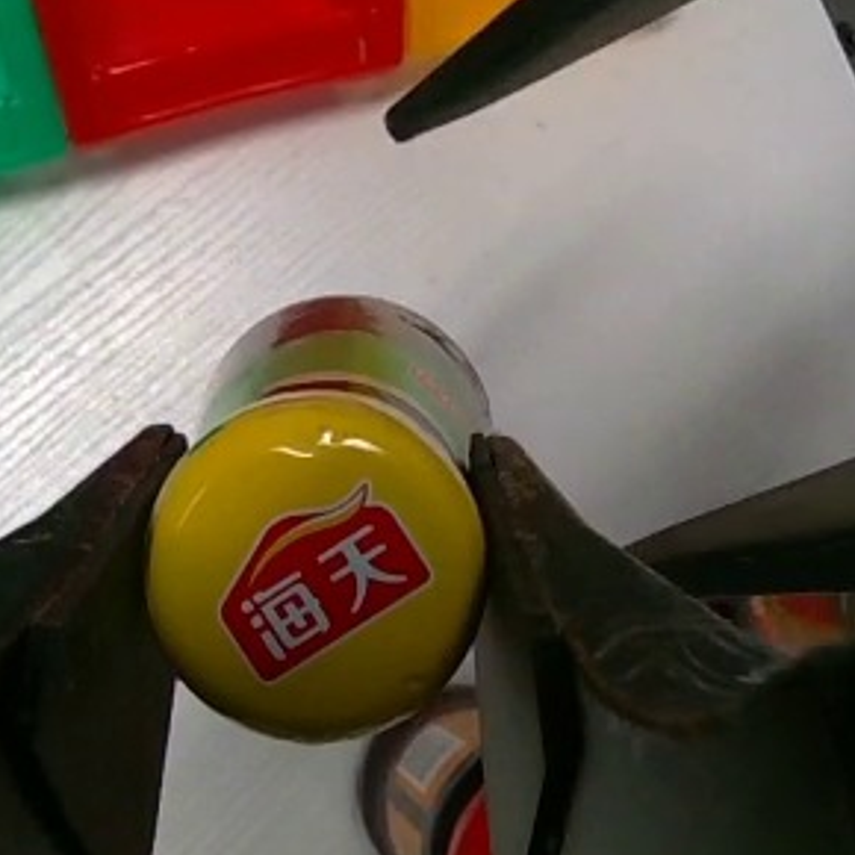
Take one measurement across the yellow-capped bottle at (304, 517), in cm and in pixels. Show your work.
Physical size ≈ 3.1 cm
Edge pixels: (153, 512), (477, 523)
Size in the image = √((477 − 153)² + (523 − 512)²) = 324 px
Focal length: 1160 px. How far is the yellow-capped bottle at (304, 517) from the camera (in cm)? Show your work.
Distance from the camera = focal length × physical size ÷ size in the image = 1160 × 3.1 ÷ 324 = 11.1 cm
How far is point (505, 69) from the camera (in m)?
0.179
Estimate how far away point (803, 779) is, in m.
0.039
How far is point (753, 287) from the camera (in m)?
0.455
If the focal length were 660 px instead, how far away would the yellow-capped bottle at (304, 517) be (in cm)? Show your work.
Distance from the camera = focal length × physical size ÷ size in the image = 660 × 3.1 ÷ 324 = 6.3 cm
